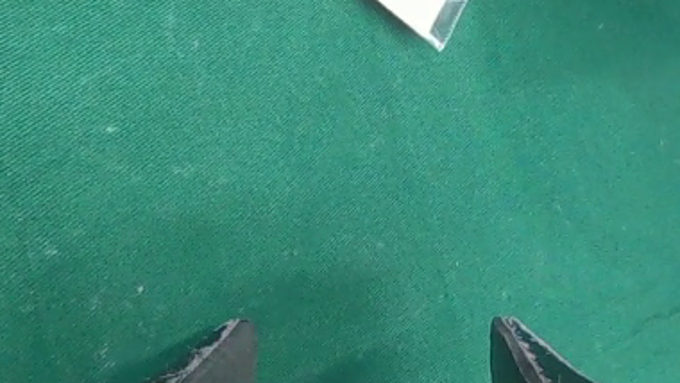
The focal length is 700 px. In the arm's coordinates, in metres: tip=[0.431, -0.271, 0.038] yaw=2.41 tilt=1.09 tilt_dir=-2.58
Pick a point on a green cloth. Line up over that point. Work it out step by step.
Green cloth: at (124, 124)
Where the gripper would land: (332, 331)
Offset right in the image ≈ -0.051 m
Offset up in the image ≈ 0.043 m
Image right, in the arm's axes = (cos(yaw), sin(yaw)) = (cos(2.41), sin(2.41)) = (-0.744, 0.668)
Image up, in the arm's axes = (-sin(yaw), cos(yaw)) = (-0.668, -0.744)
Move = offset right * image right + offset up * image up = -0.051 * (-0.744, 0.668) + 0.043 * (-0.668, -0.744) = (0.009, -0.066) m
Target = tip + move = (0.431, -0.271) + (0.009, -0.066) = (0.440, -0.337) m
Length of the move = sqrt(0.009^2 + (-0.066)^2) = 0.067 m
Lined up already (within 0.02 m)? 0.067 >= 0.02, so no
